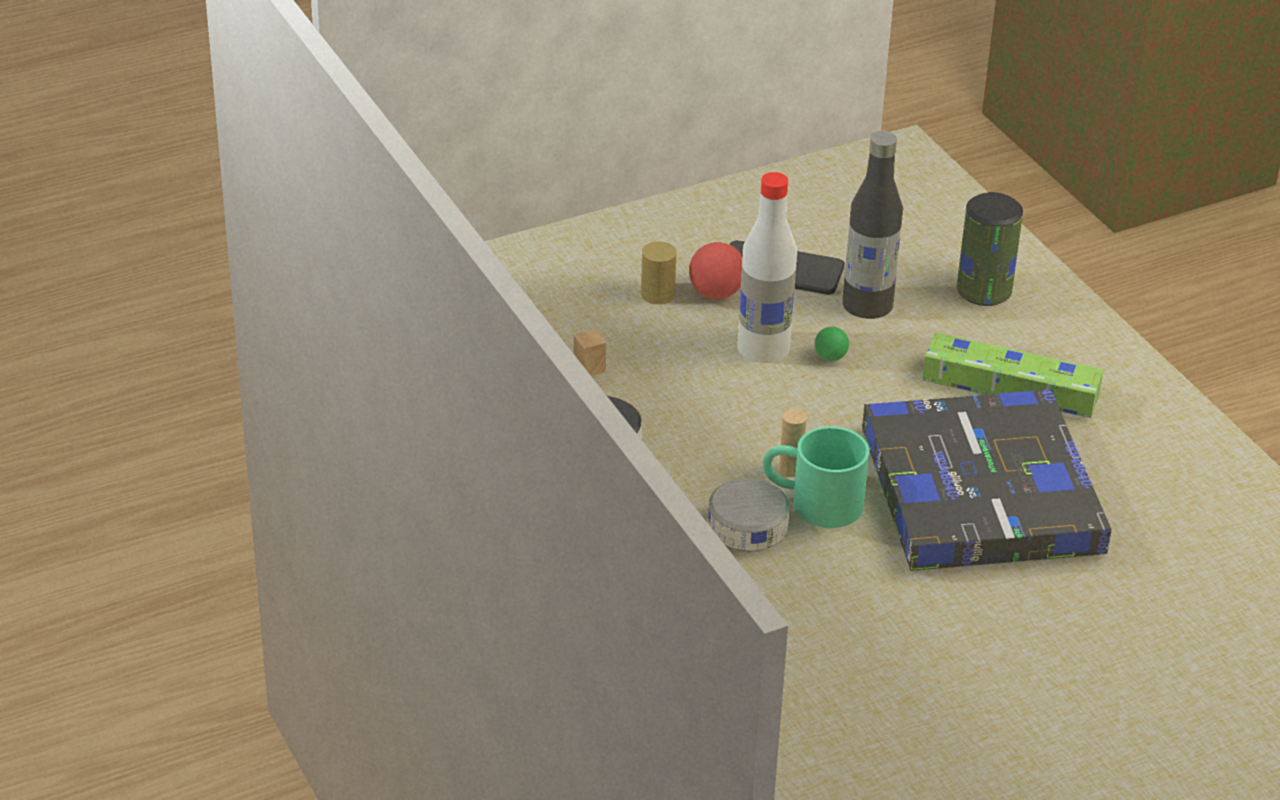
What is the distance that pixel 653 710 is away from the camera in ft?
7.305

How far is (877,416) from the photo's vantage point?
2935mm

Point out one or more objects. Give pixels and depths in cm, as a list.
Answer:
- ball [716, 270]: 311.1 cm
- can [748, 514]: 280.4 cm

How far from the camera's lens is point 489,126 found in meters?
3.265

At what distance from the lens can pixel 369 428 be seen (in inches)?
108.52

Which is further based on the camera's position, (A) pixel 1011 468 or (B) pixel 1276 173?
(B) pixel 1276 173

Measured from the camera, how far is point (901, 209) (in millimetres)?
3061

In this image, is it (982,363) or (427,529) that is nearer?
(427,529)

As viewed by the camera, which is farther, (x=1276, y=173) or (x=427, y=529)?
(x=1276, y=173)

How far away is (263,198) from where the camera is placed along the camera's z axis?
2.884 metres

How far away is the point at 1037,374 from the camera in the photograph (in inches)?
118.12

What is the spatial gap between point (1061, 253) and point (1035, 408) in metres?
1.493

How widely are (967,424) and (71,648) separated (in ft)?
4.457

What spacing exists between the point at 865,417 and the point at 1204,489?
37.4cm

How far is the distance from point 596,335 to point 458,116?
380 mm

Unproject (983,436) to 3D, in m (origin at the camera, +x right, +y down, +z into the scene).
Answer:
(0.372, 0.040, 2.913)

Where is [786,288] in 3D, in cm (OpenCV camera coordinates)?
(16.4, -12.5, 300.6)

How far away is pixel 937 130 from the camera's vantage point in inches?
184.35
